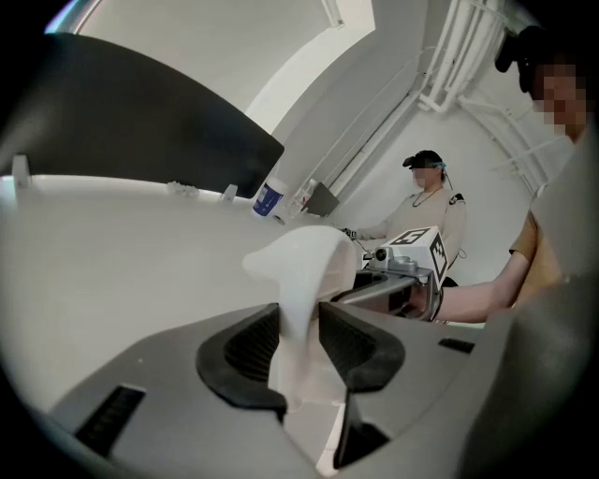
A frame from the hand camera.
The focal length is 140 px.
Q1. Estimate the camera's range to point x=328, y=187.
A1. 137.0 cm

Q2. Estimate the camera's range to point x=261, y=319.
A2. 7.3 cm

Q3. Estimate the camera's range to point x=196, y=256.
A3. 23.1 cm

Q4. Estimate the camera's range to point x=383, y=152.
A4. 147.1 cm

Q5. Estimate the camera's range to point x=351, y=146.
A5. 103.6 cm

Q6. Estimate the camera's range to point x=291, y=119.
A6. 44.5 cm

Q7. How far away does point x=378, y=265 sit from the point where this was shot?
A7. 18.5 cm

